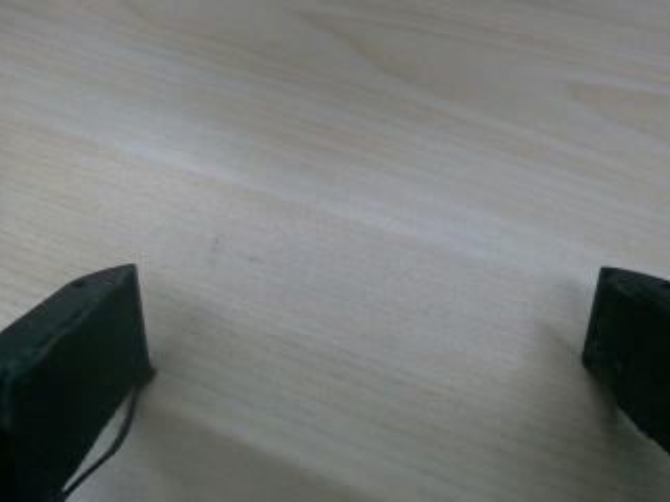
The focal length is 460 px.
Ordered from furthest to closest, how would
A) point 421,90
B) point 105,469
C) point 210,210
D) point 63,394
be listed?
point 421,90
point 210,210
point 105,469
point 63,394

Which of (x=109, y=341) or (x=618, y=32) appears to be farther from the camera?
(x=618, y=32)

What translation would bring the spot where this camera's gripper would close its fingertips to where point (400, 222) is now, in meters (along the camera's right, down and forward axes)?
(0.011, -0.016, 0.002)

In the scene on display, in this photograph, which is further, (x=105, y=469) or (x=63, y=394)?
(x=105, y=469)

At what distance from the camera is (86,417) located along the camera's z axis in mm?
68

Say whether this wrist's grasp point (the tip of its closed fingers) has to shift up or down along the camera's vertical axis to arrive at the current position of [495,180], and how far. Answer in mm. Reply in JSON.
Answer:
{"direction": "up", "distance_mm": 27}

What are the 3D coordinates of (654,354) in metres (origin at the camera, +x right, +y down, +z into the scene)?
(0.051, 0.017, 0.073)

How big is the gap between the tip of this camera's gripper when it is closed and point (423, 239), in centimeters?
2.0

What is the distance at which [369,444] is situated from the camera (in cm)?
9.1

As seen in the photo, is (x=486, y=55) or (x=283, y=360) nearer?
(x=283, y=360)

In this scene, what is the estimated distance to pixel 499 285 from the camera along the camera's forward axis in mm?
108

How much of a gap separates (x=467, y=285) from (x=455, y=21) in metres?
0.096

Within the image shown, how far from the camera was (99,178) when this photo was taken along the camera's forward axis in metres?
0.119

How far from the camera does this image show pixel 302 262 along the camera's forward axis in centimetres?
10.9

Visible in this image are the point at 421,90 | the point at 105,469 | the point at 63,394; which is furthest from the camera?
the point at 421,90

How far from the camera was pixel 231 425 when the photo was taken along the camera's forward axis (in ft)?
0.300

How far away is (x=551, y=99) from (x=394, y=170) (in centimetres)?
5.6

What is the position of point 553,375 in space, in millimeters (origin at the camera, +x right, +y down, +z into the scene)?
(47, 27, 98)

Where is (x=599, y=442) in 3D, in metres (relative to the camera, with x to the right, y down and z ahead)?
(0.053, 0.039, 0.093)

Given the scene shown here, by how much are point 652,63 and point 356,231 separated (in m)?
0.113

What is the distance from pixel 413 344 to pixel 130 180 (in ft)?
0.273

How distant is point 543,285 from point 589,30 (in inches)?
3.86

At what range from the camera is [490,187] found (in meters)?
0.121

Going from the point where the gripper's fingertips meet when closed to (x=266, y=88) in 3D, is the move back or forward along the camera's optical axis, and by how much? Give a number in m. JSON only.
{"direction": "forward", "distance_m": 0.023}

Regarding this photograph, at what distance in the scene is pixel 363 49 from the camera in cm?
14.4

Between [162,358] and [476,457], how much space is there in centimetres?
6.8

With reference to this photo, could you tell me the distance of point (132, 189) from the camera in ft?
0.384
